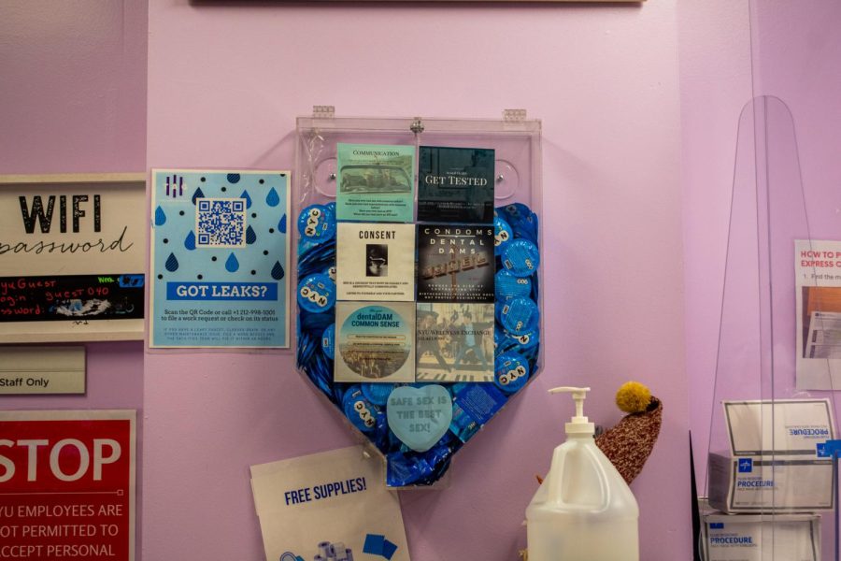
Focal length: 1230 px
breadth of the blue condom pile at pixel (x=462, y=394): 0.37 meters
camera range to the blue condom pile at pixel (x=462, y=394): 1.88 meters
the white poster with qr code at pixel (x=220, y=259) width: 0.21 meters
